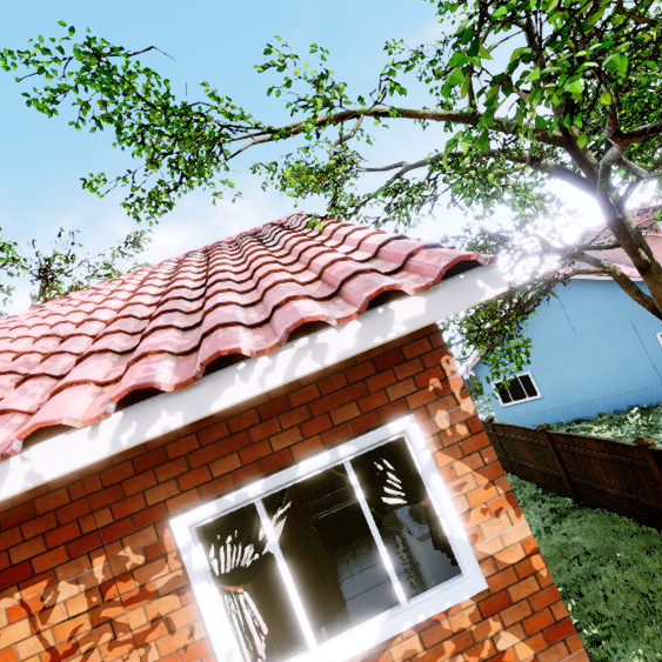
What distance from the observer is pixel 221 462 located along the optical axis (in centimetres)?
283

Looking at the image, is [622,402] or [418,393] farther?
[622,402]

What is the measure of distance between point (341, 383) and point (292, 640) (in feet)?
10.6

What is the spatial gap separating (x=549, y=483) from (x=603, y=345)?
801 centimetres

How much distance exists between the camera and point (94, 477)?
2.73 m

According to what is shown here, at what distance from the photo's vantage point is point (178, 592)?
8.72 ft

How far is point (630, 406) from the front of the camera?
55.6 feet

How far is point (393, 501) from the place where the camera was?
302 cm

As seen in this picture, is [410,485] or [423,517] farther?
[423,517]

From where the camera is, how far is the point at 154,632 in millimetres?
2603

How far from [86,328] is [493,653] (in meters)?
4.72

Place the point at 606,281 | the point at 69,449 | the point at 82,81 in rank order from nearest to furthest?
1. the point at 69,449
2. the point at 82,81
3. the point at 606,281

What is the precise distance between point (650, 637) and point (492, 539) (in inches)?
271

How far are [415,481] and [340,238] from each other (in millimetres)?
2743

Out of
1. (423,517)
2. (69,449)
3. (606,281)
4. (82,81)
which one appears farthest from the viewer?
(606,281)

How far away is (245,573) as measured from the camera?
2839 millimetres

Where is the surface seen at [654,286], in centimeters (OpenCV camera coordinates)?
(758, -104, 913)

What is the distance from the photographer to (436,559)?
3622 millimetres

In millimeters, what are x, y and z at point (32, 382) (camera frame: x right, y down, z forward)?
(-2361, 410, 2883)

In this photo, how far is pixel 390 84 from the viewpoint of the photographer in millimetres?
5455

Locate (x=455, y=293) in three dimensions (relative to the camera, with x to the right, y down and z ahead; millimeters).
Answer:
(831, -250, 2559)

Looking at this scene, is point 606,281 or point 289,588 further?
point 606,281

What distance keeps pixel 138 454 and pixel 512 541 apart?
2.96m
